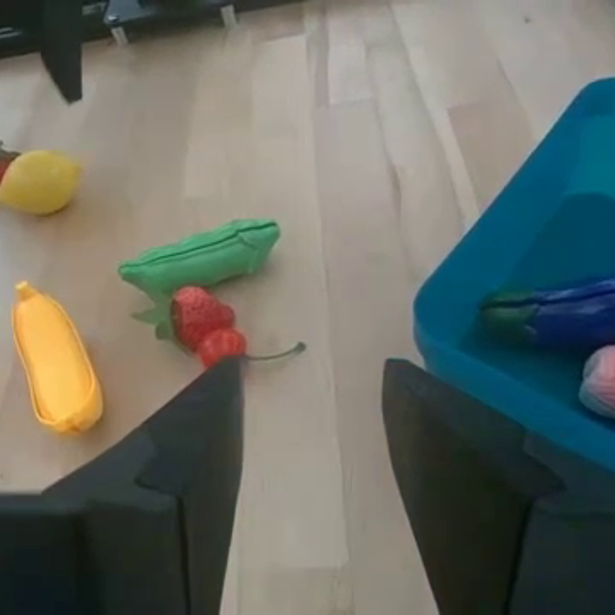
- sideways alignment to the eggplant @ (573, 313): 13.2 centimetres right
- forward distance from the gripper tips along the tool axis to the eggplant @ (573, 313): 13.8 centimetres
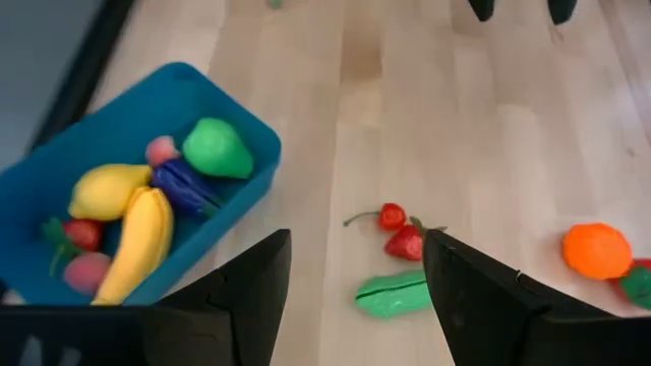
- sideways alignment to the orange @ (597, 250): 22.6 centimetres right
- forward distance from the gripper tips along the tool axis to the orange @ (597, 250): 15.5 centimetres
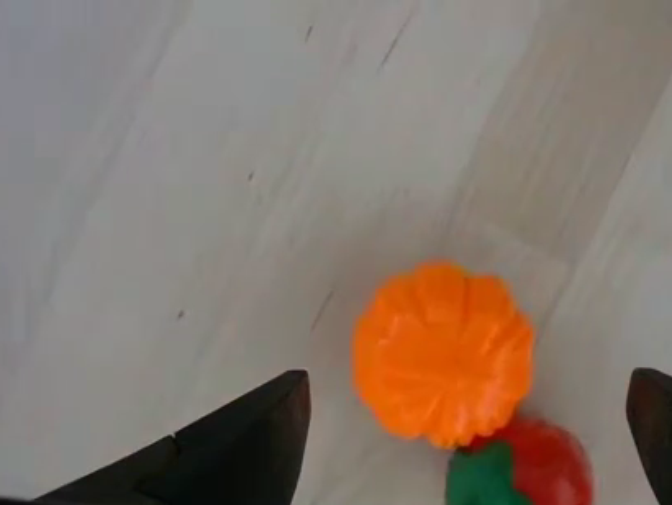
- sideways alignment to the orange pumpkin @ (443, 351): 0.1 centimetres left
- forward distance from the gripper tips along the tool axis to the orange pumpkin @ (443, 351): 2.2 centimetres
